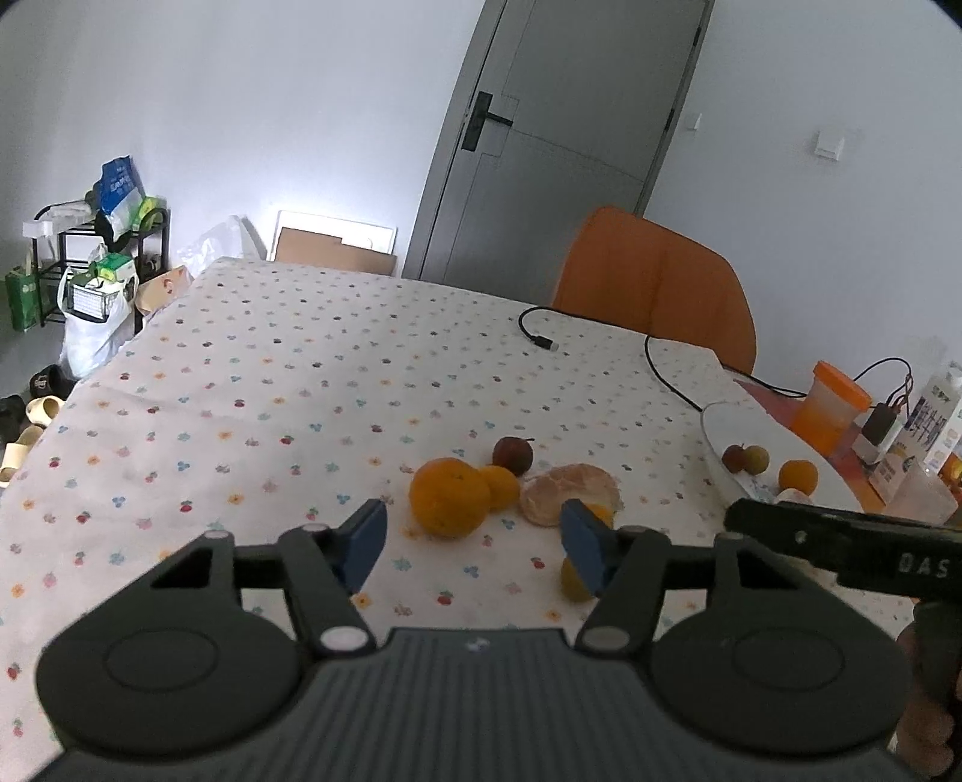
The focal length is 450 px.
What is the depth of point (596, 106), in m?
1.415
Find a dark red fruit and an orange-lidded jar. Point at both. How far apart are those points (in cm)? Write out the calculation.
Dark red fruit: pixel (512, 454), depth ≈ 26.8 cm
Orange-lidded jar: pixel (830, 406), depth ≈ 45.7 cm
Offset in the image plane ≈ 44.7 cm
Depth offset = 45.7 - 26.8 = 18.9 cm
Straight-line distance = √(offset in the image plane² + depth offset²) = √(44.7² + 18.9²) = 48.5 cm
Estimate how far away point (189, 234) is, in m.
1.420
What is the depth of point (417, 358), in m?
0.362
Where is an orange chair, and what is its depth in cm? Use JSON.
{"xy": [656, 283], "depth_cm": 80.1}
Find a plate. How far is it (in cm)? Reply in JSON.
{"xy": [776, 446], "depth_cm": 38.6}
